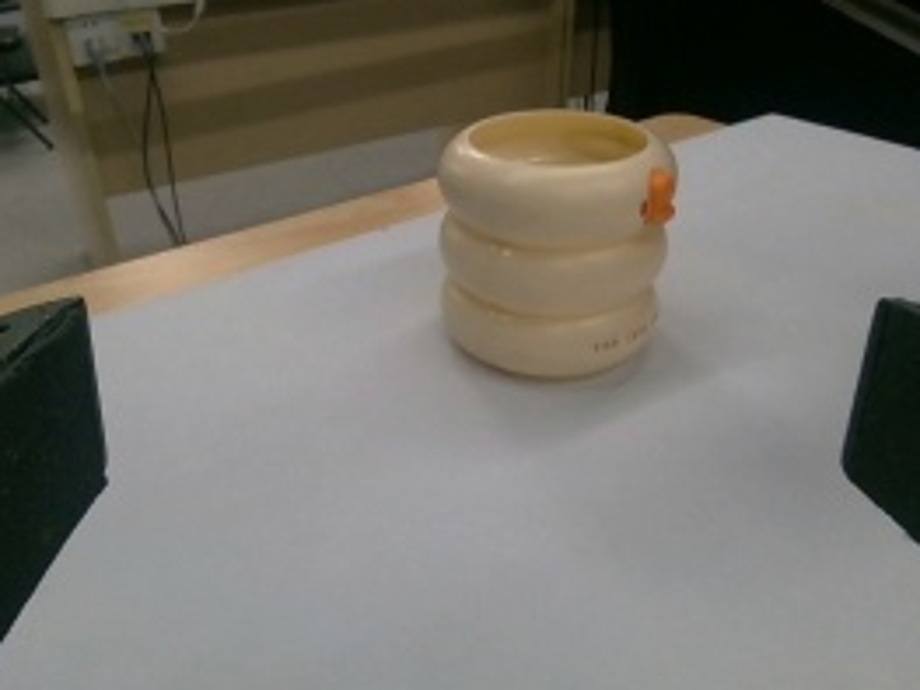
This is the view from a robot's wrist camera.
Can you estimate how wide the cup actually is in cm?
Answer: roughly 9.7 centimetres
